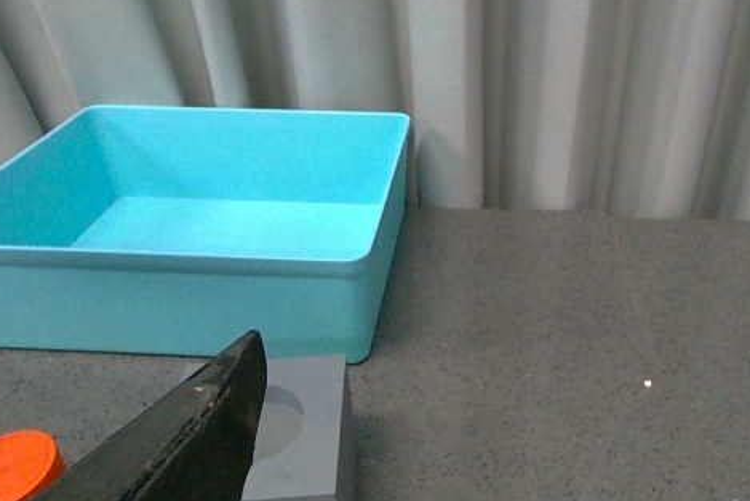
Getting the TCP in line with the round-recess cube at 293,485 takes 85 mm left and 186 mm down.
